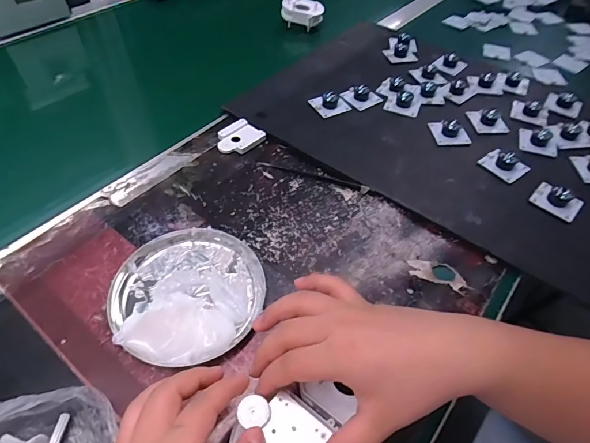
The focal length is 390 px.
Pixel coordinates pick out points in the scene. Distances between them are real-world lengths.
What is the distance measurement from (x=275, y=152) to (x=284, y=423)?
30.9 centimetres

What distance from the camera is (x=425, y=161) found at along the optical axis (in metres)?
0.45

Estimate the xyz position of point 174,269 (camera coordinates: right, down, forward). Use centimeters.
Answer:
(-11.1, 4.4, 36.1)

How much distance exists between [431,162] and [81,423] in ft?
1.35

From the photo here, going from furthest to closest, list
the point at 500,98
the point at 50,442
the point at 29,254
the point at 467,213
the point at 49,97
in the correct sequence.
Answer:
the point at 49,97 > the point at 500,98 > the point at 467,213 > the point at 29,254 > the point at 50,442

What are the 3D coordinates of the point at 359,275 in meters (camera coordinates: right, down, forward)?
(0.059, 0.050, 0.362)

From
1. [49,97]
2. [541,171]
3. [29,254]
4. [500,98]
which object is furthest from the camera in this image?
[49,97]

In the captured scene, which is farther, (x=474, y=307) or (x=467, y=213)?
(x=467, y=213)

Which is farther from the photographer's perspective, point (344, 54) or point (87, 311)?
point (344, 54)

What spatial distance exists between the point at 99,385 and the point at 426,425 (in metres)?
0.24

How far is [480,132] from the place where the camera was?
499mm

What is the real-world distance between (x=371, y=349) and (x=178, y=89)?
0.74m

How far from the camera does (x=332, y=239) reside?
39.1 centimetres

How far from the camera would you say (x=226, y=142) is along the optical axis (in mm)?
470

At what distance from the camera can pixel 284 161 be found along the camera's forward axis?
46.1 cm

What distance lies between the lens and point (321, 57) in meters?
0.64

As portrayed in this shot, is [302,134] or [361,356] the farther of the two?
[302,134]

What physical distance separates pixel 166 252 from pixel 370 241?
0.651 feet

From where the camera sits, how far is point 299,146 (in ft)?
1.55

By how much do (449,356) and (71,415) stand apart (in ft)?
0.85

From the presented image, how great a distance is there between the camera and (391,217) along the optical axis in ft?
1.35

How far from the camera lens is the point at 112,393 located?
29.2 centimetres

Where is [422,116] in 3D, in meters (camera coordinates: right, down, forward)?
(0.169, -0.139, 0.518)
